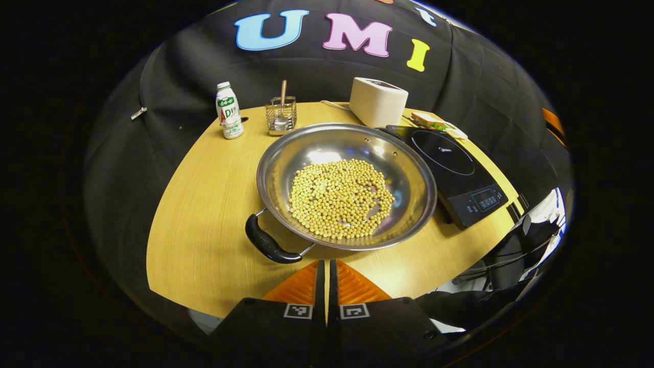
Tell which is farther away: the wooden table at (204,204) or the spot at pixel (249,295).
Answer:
wooden table at (204,204)
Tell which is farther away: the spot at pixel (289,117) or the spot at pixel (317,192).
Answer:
spot at pixel (289,117)
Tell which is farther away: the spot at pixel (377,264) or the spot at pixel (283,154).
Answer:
spot at pixel (283,154)
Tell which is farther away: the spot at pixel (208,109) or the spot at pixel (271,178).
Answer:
spot at pixel (208,109)
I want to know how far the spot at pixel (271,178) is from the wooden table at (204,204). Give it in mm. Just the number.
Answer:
162
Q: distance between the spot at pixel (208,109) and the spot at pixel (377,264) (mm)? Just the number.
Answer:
890
